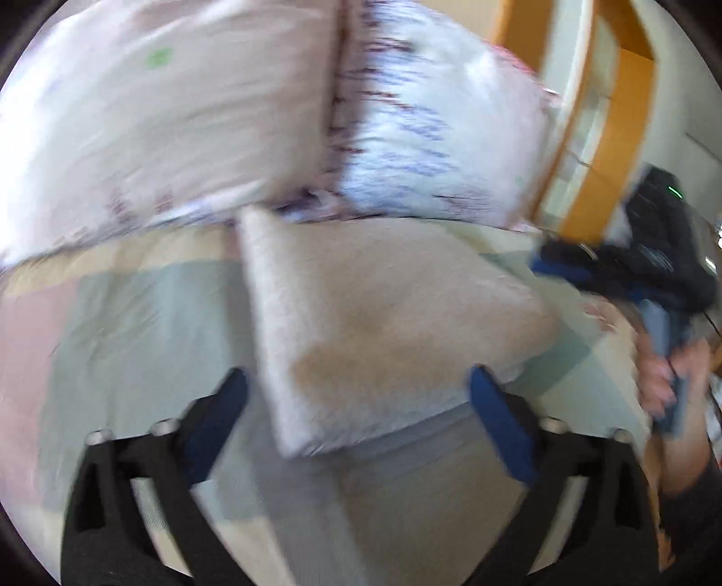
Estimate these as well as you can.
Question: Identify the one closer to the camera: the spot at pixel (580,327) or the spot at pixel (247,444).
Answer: The spot at pixel (247,444).

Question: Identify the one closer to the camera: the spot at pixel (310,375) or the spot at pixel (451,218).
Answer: The spot at pixel (310,375).

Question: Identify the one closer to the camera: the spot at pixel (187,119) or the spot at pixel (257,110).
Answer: The spot at pixel (187,119).

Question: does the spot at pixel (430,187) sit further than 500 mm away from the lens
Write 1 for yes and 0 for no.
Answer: 0

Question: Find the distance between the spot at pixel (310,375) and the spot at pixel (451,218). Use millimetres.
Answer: 380 mm.

